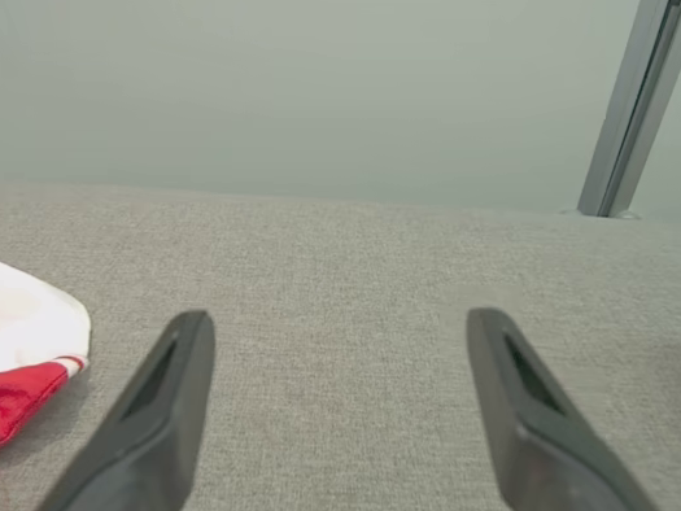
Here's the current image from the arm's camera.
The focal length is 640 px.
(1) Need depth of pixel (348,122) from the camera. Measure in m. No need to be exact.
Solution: Maybe 0.70 m.
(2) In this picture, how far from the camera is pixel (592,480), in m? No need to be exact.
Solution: Its depth is about 0.07 m.
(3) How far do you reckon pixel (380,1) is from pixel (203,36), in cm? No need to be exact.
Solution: 18 cm
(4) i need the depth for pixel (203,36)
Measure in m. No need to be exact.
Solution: About 0.66 m from the camera.
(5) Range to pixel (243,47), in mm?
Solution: Depth: 660 mm.
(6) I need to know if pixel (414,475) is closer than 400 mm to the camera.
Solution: Yep.
